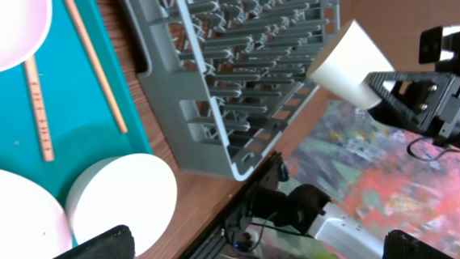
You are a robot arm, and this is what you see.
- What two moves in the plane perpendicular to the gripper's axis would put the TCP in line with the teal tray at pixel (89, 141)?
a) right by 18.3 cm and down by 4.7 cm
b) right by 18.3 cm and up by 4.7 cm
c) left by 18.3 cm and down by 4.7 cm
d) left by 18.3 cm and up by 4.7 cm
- c)
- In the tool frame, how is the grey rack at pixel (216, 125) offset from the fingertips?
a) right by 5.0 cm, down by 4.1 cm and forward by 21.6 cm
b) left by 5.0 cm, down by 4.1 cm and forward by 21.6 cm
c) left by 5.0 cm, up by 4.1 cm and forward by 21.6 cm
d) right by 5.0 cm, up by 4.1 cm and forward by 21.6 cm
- b)
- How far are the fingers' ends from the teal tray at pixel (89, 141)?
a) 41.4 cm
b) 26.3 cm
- b)
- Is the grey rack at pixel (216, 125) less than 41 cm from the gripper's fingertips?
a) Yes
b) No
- a)
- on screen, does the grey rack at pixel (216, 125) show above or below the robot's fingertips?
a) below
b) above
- b)
